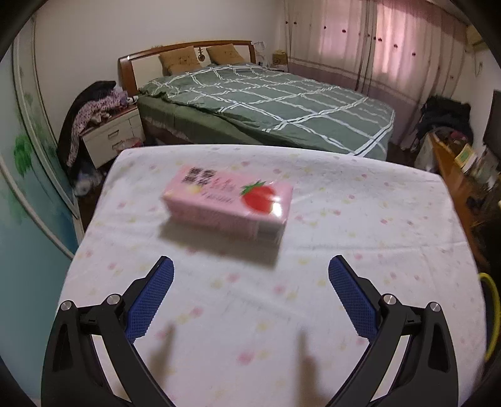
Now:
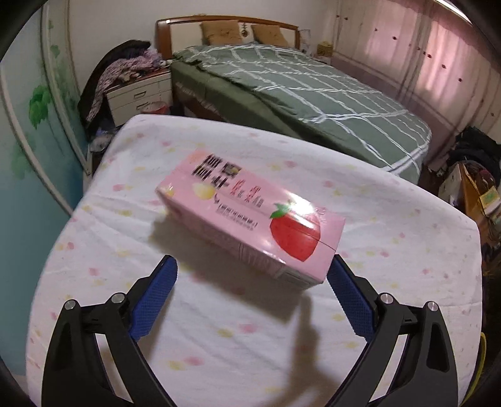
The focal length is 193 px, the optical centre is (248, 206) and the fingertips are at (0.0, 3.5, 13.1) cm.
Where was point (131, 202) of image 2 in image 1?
[135, 212]
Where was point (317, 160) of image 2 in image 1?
[267, 156]
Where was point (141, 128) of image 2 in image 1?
[131, 159]
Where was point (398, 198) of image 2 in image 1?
[341, 169]
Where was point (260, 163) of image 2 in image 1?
[225, 167]
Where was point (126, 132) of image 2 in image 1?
[118, 164]
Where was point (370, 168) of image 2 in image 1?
[316, 152]
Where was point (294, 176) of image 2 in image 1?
[251, 171]
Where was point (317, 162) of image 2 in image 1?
[268, 157]
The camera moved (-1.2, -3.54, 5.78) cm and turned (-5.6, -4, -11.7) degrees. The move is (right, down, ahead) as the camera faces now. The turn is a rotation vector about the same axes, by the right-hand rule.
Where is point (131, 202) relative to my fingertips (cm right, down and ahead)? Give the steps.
Match in image 1: (135, 212)
Lens distortion: noticeable, but triangulation still works here
Corrected for the turn = (135, 212) rotated by (5.6, 4, 11.7) degrees = (155, 172)
Shift in y = 172 − 202 = -30 px
Pixels from centre = 172 − 206 = -34 px
Depth = (focal length × move down − pixels from centre × move ahead) ÷ shift = (193 × (-3.54) − (-34) × 5.78) ÷ (-30) = (-683.22 − (-196.52)) ÷ (-30) = -486.7 ÷ (-30) = 16.2 cm
Right of the camera ≈ -11.3 cm
Down from the camera ≈ -0.4 cm
From the fingertips = (right, down, depth) − fingertips = (-11.3, -0.4, 16.2) − (0.0, 3.5, 13.1) = (-11.3, -3.9, 3.1) cm
If I closed now, would that point be between the fingertips? no
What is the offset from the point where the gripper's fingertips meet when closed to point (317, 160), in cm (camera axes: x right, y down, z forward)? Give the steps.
Match in image 1: (267, 156)
Lens distortion: too large to triangulate
Depth by eye ≈ 18.0 cm
Right of the camera ≈ 6.8 cm
Down from the camera ≈ -4.6 cm
From the fingertips = (right, down, depth) − fingertips = (6.8, -4.6, 18.0) − (0.0, 3.5, 13.1) = (6.8, -8.1, 4.9) cm
If I closed now, would that point be between the fingertips? no
